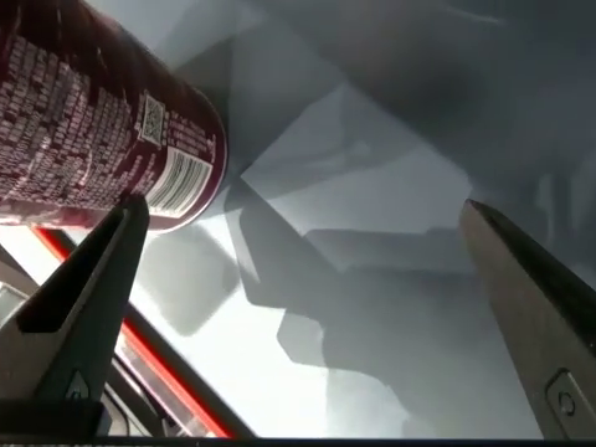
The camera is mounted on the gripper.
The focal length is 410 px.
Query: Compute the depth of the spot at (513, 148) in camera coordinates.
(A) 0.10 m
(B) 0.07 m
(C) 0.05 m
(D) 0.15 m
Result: D
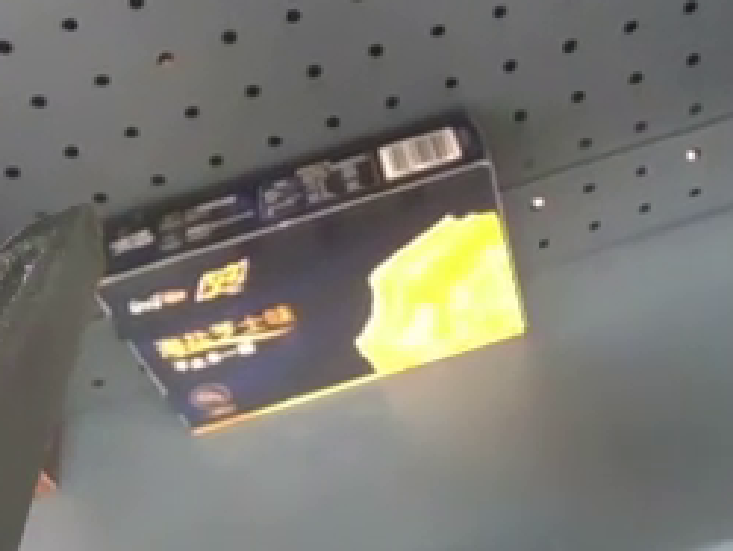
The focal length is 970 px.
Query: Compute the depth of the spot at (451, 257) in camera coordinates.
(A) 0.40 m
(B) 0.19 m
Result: A
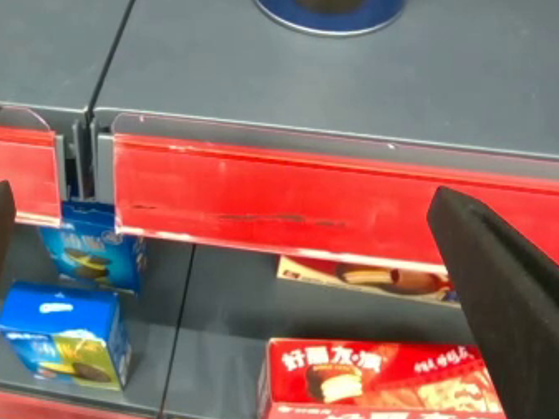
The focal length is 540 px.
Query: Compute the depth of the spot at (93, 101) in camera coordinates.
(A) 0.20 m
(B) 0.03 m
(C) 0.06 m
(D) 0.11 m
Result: A
